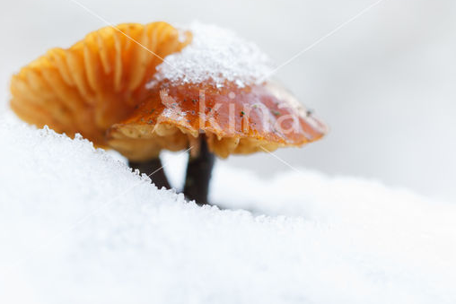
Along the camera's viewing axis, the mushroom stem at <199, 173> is 11.8 cm out.
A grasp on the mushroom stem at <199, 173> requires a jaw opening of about 0.5 cm.
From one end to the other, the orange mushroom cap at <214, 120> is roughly 3.5 cm.
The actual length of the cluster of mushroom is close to 5.7 cm.
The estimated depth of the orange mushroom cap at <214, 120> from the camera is 9.5 cm.
